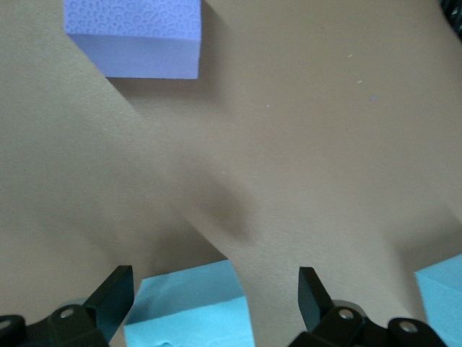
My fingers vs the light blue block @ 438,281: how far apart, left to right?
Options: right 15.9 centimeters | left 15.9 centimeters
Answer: right 15.9 centimeters
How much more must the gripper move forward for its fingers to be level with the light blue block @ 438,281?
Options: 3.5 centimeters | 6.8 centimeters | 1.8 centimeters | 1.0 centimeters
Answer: 3.5 centimeters
